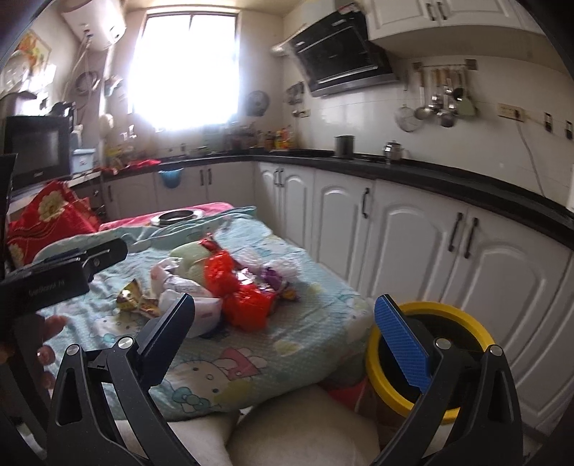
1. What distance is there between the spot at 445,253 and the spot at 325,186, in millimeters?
approx. 662 millimeters
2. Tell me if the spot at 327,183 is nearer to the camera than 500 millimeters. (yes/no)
no
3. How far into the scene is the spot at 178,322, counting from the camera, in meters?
approx. 0.090 meters
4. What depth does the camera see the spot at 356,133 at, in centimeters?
approx. 145.5 centimeters
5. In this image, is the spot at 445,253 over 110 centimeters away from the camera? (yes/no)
no
